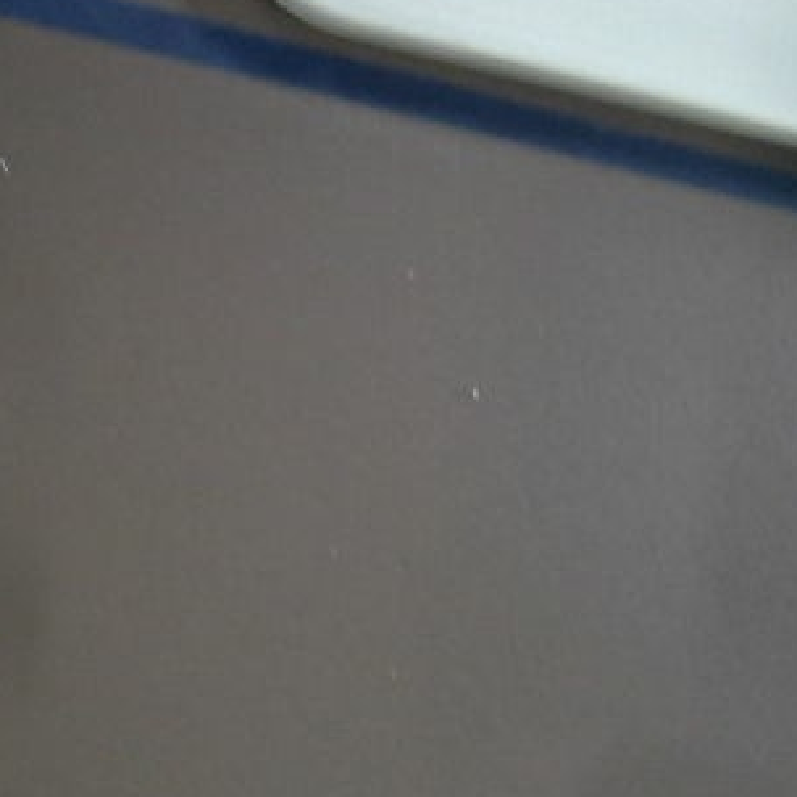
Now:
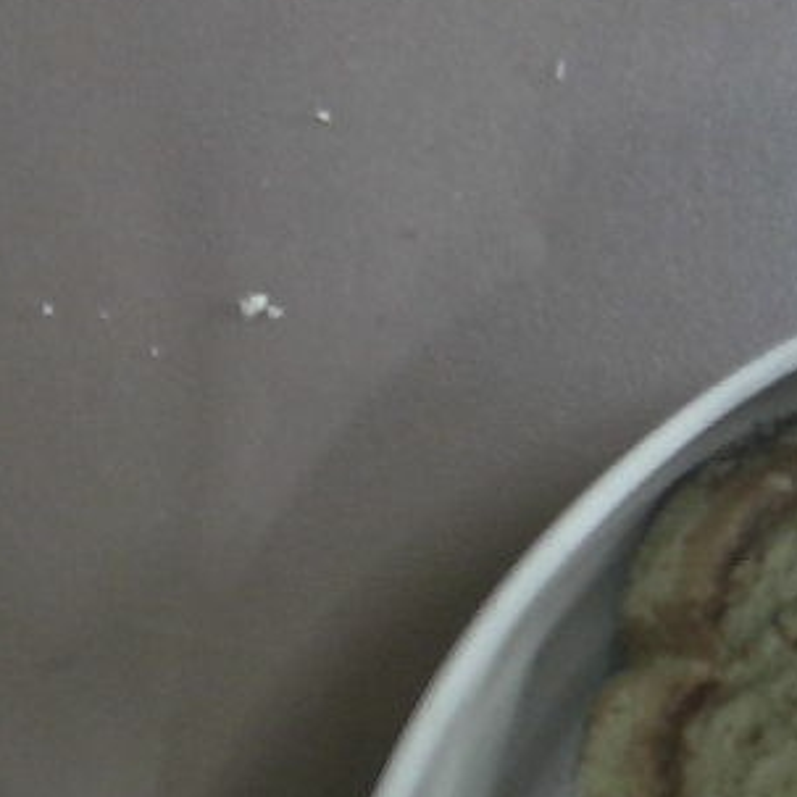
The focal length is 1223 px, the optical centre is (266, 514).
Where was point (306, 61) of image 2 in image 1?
out of view
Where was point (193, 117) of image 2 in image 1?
out of view
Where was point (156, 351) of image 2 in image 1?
out of view
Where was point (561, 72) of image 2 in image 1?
out of view
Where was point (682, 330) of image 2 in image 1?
out of view
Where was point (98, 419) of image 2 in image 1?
out of view
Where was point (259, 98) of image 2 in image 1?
out of view
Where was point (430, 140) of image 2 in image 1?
out of view
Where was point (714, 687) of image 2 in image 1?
out of view
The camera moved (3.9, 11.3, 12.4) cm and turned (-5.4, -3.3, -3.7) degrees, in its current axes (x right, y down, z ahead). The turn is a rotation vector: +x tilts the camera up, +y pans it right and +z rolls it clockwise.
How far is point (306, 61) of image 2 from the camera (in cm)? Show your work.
In image 1: out of view, so can't triangulate
Estimated depth: about 14.8 cm
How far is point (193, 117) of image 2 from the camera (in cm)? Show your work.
In image 1: out of view, so can't triangulate
Estimated depth: about 14.5 cm
